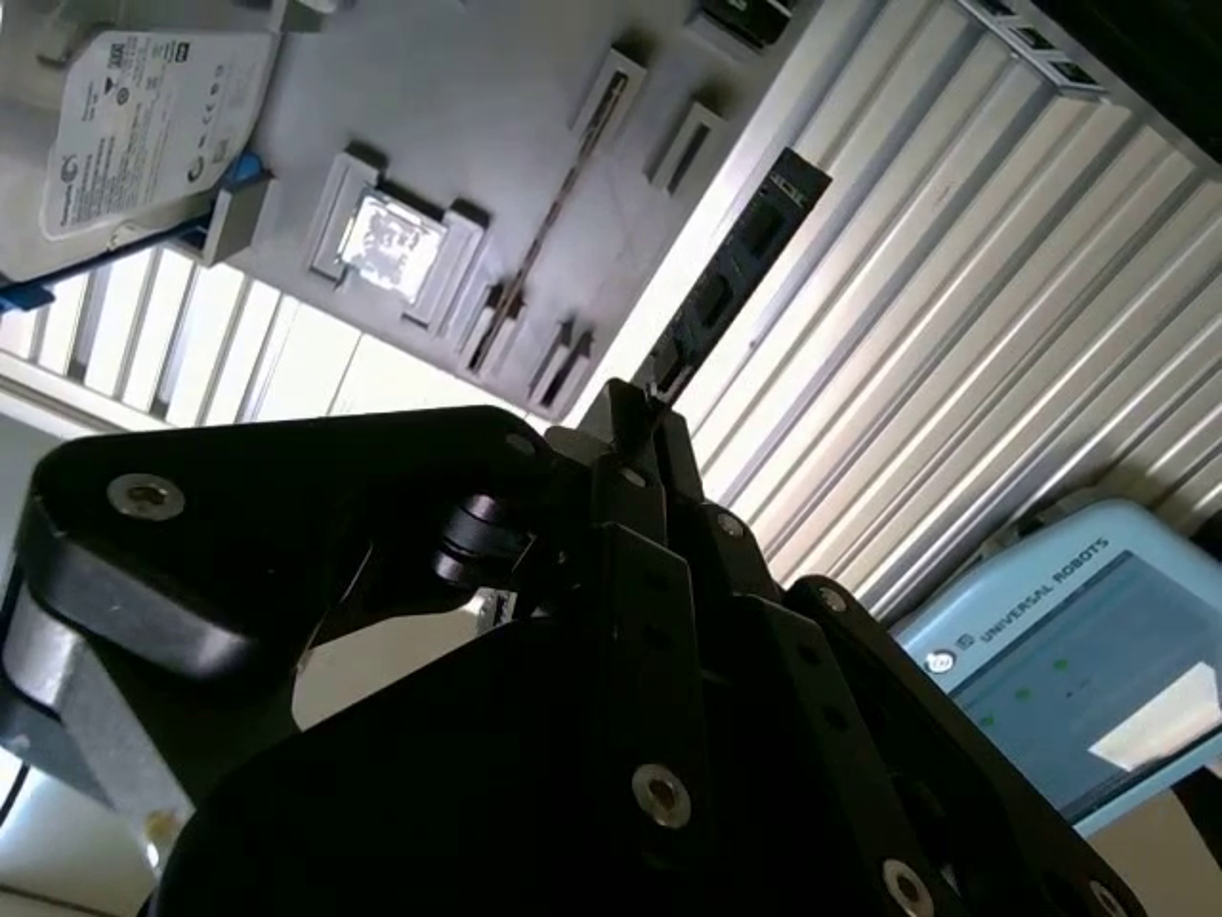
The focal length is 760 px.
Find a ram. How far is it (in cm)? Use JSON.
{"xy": [743, 258], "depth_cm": 13.7}
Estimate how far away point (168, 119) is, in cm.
23.9
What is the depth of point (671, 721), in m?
0.07
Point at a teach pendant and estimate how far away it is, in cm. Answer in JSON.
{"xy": [1070, 660], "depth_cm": 40.5}
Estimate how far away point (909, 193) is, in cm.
31.9
